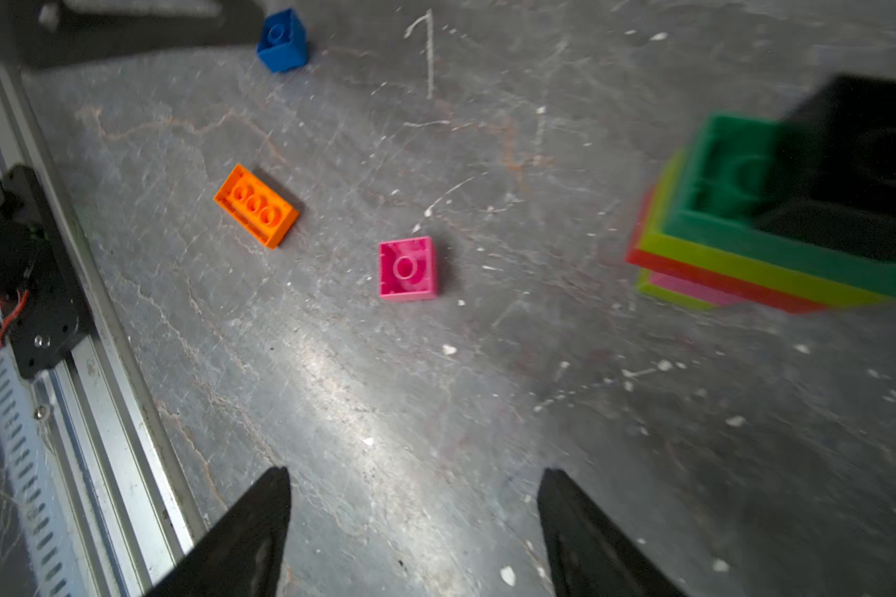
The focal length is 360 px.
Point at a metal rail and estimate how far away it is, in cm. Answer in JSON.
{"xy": [112, 382], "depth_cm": 27.3}
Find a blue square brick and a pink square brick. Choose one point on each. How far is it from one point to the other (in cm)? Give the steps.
Blue square brick: pixel (283, 42), depth ≈ 26.8 cm
Pink square brick: pixel (407, 268), depth ≈ 21.2 cm
Gap across the image ≈ 18.8 cm
Depth gap = 26.8 - 21.2 = 5.6 cm
Total distance = sqrt(gap across the image^2 + depth gap^2) = sqrt(18.8^2 + 5.6^2) = 19.6 cm
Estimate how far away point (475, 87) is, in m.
0.240
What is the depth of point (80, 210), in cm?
31.8
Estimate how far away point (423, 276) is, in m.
0.210
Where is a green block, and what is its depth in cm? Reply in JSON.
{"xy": [742, 240], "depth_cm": 10.4}
